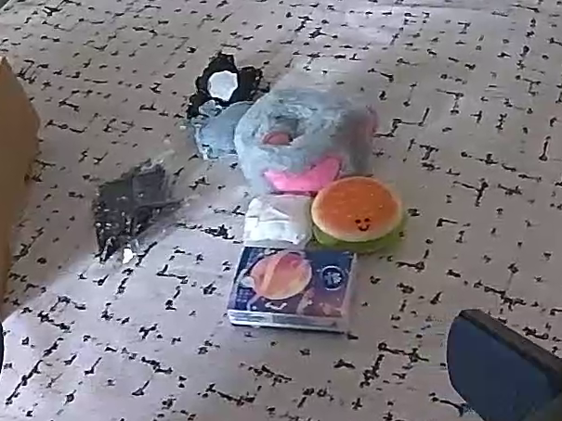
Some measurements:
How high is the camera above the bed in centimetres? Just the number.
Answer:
36.9
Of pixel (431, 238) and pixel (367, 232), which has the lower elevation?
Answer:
pixel (431, 238)
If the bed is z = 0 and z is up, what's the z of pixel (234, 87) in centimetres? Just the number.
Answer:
1.5
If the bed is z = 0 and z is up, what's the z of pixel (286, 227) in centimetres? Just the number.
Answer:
2.6
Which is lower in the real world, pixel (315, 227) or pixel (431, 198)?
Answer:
pixel (431, 198)
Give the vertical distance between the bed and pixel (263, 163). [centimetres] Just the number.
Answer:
5.0
